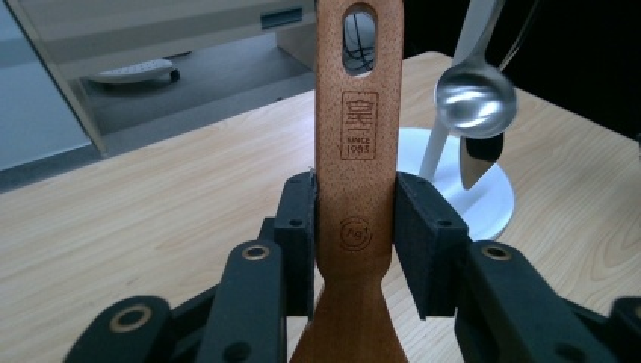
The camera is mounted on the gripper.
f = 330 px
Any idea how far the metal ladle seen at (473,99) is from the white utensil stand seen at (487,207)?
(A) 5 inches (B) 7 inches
B
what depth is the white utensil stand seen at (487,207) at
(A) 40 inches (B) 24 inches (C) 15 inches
C
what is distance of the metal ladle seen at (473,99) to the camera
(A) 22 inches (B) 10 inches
B
